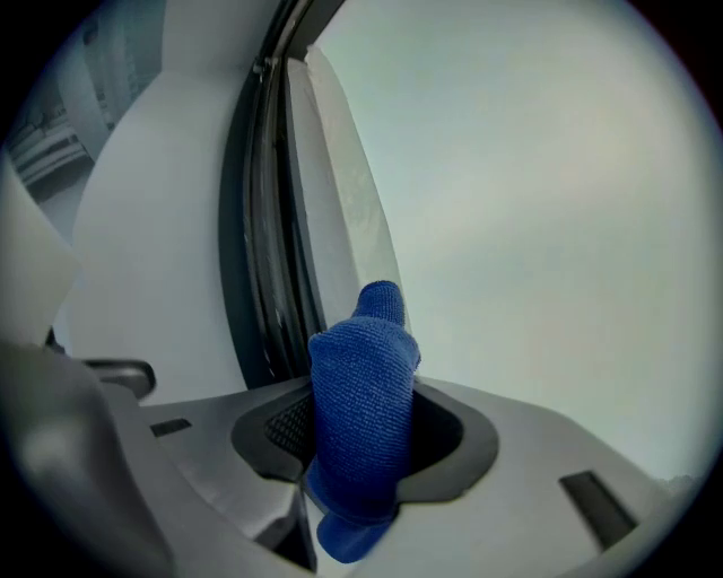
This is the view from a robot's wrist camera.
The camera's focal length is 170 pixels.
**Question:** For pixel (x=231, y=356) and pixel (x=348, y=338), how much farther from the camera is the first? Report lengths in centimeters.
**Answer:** about 8.4 cm

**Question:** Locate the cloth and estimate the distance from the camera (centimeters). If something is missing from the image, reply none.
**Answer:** (x=362, y=408), 7.0 cm

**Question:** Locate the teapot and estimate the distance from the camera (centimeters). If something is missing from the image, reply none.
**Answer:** none

